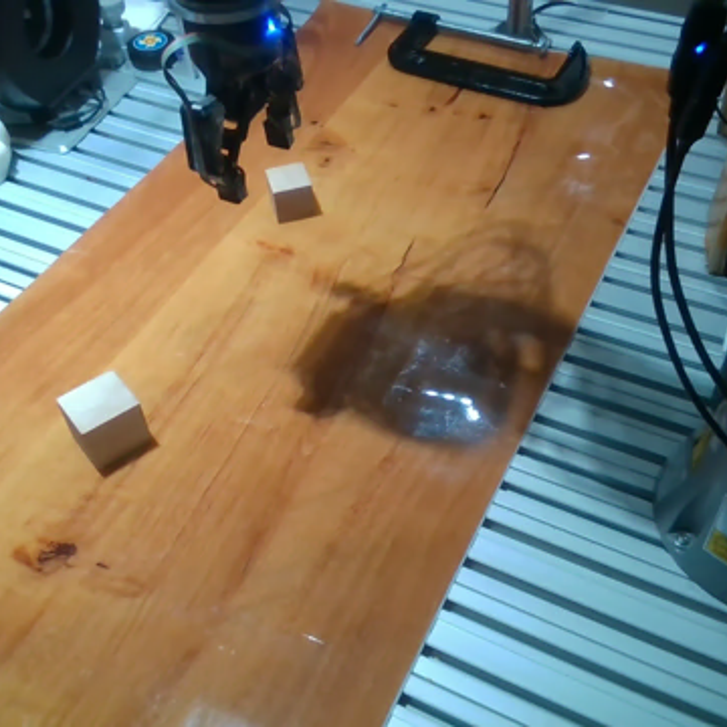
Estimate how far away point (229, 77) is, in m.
0.733
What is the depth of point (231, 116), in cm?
76.3
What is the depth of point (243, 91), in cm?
76.2
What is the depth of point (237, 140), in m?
0.768
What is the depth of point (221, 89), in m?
0.742
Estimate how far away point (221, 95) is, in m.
0.744
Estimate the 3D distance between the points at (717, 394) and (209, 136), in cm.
45.0
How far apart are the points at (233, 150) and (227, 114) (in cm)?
3.1
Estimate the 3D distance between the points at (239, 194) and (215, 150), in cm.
6.4
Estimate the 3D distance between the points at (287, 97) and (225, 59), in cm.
11.3
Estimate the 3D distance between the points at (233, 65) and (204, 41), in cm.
2.7
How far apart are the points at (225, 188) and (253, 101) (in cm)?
7.8
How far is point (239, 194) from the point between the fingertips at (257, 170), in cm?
4.8
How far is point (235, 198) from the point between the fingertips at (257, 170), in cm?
4.9
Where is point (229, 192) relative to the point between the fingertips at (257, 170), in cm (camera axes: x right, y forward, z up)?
-1.9, -4.4, -2.8
